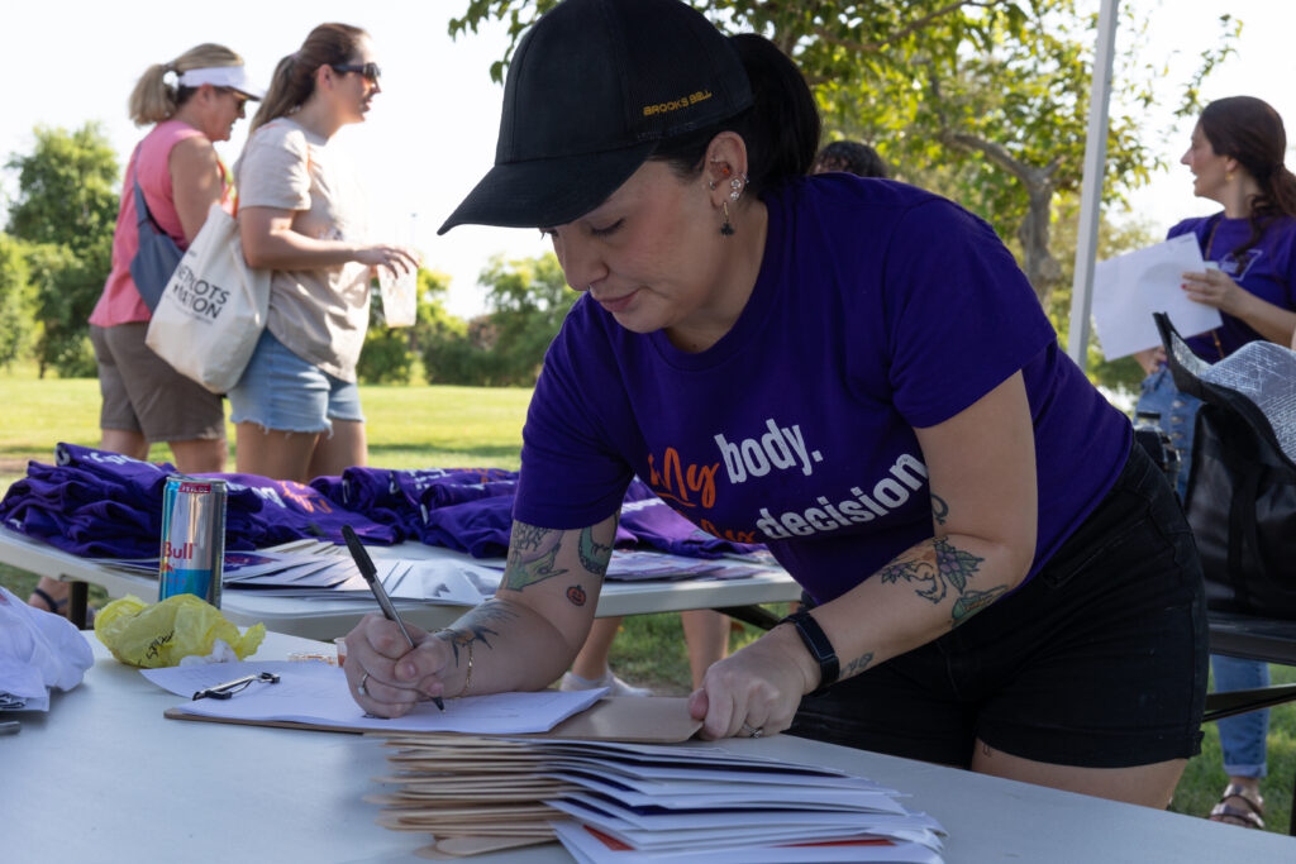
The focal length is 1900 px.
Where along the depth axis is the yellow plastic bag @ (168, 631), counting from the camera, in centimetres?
193.7 cm.

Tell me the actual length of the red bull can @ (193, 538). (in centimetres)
12.9 cm.

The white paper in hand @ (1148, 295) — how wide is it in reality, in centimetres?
19.9 cm.

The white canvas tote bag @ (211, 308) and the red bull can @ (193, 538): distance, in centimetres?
143.6 cm.

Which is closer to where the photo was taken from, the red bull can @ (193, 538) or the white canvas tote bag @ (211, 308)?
The red bull can.

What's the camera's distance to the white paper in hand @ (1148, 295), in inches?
145.5 in.

